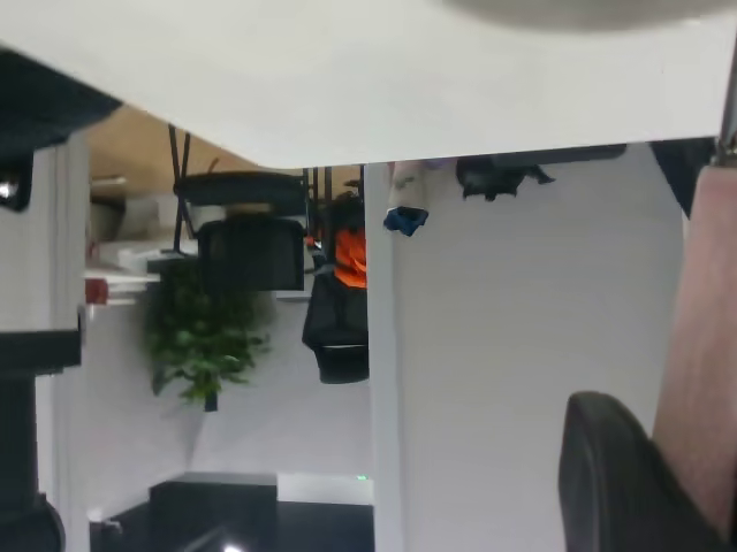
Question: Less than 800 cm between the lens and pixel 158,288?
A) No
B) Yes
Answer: B

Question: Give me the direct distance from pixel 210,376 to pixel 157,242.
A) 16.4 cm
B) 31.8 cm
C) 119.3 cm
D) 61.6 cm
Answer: C

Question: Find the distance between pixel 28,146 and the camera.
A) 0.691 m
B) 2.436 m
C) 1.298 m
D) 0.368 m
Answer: C

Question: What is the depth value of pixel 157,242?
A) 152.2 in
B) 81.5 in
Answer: A

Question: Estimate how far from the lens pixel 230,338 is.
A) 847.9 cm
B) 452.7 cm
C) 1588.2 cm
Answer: B

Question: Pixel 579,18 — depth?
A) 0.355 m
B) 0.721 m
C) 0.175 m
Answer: A

